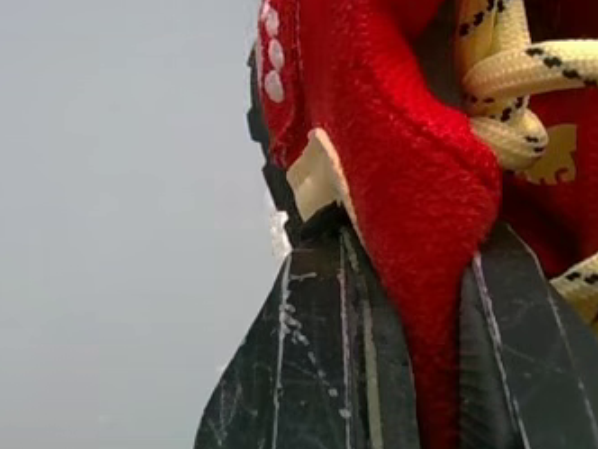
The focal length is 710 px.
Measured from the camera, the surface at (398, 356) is 6.8 cm away.
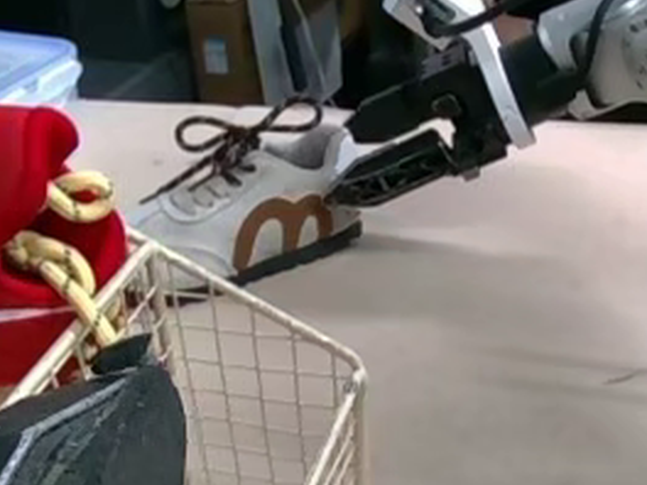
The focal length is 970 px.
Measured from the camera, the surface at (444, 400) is 44.0 cm away.
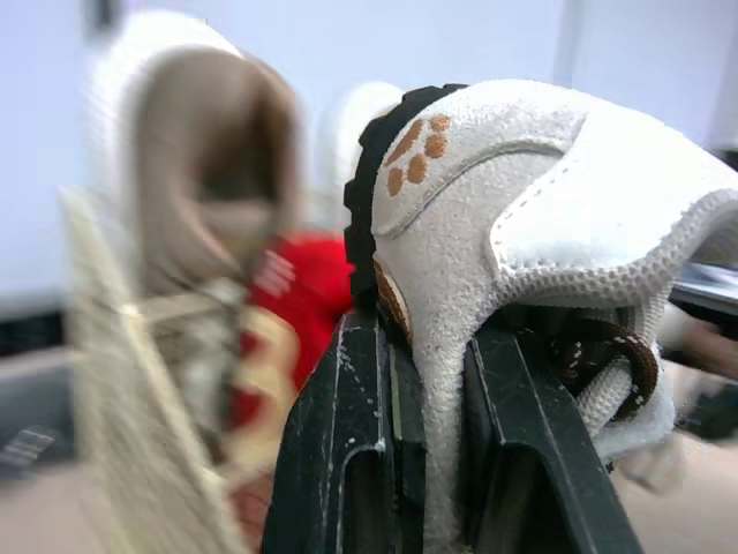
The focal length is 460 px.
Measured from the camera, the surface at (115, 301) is 20.3 cm away.
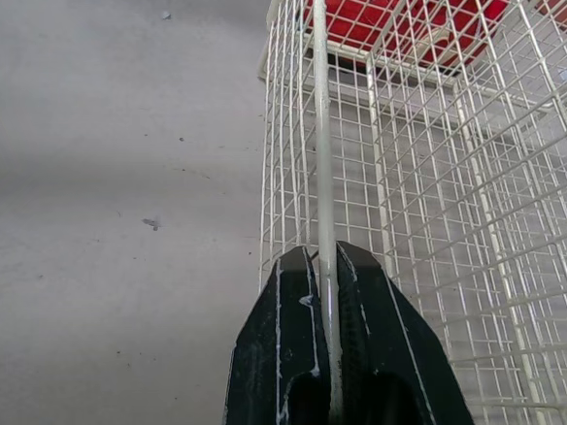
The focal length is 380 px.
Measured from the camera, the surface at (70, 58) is 20.1 cm away.
